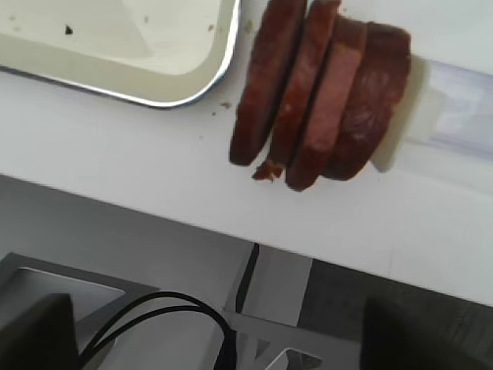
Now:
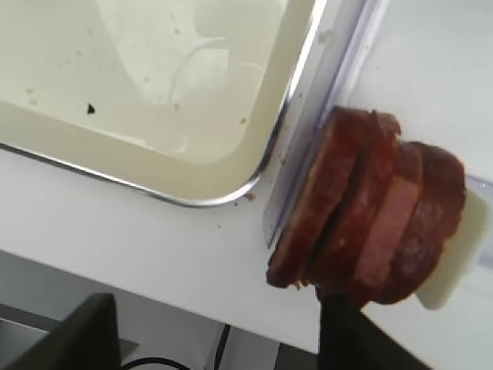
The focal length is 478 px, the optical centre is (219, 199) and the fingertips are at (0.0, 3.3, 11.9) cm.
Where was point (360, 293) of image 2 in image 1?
[312, 161]
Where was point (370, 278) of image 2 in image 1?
[320, 144]
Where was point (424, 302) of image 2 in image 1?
[378, 167]
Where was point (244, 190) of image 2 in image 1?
[211, 86]
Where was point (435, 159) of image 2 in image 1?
[382, 32]
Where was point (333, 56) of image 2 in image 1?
out of view
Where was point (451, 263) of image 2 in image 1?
[400, 126]
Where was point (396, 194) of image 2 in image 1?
[339, 61]
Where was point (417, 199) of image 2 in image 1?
[360, 65]
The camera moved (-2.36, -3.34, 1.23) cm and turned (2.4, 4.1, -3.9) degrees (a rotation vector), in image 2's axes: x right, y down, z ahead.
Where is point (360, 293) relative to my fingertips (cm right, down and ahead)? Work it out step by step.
Match in image 1: (312, 161)
Lens distortion: small
Without the rotation = (312, 161) rotated by (-2.4, -4.1, 3.9) degrees = (278, 187)
Disparity in y = 187 - 293 = -106 px
Pixels from centre = 187 - 199 = -12 px
Depth = (focal length * move down - pixels from centre * move ahead) / disparity = (478 * (-3.34) - (-12) * 1.23) / (-106) = (-1596.52 - (-14.76)) / (-106) = -1581.76 / (-106) = 14.9 cm
Right of the camera = (x - centre x) * depth / focal length = (360 - 219) * 14.9 / 478 = 4.4 cm
Down from the camera = (y - centre y) * depth / focal length = (293 - 199) * 14.9 / 478 = 2.9 cm
Offset = (right, down, depth) - fingertips = (4.4, 2.9, 14.9) - (0.0, 3.3, 11.9) = (4.4, -0.4, 3.0) cm
Would the fingertips close on that exact spot? no
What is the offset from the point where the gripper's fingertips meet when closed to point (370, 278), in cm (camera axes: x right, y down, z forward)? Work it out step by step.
Match in image 1: (320, 144)
Lens distortion: small
Without the rotation = (320, 144) rotated by (-2.4, -4.1, 3.9) degrees = (287, 170)
Disparity in y = 170 - 278 = -108 px
Pixels from centre = 170 - 199 = -29 px
Depth = (focal length * move down - pixels from centre * move ahead) / disparity = (478 * (-3.34) - (-29) * 1.23) / (-108) = (-1596.52 - (-35.67)) / (-108) = -1560.85 / (-108) = 14.5 cm
Right of the camera = (x - centre x) * depth / focal length = (370 - 219) * 14.5 / 478 = 4.6 cm
Down from the camera = (y - centre y) * depth / focal length = (278 - 199) * 14.5 / 478 = 2.4 cm
Offset = (right, down, depth) - fingertips = (4.6, 2.4, 14.5) - (0.0, 3.3, 11.9) = (4.6, -0.9, 2.6) cm
Would the fingertips close on that exact spot? no
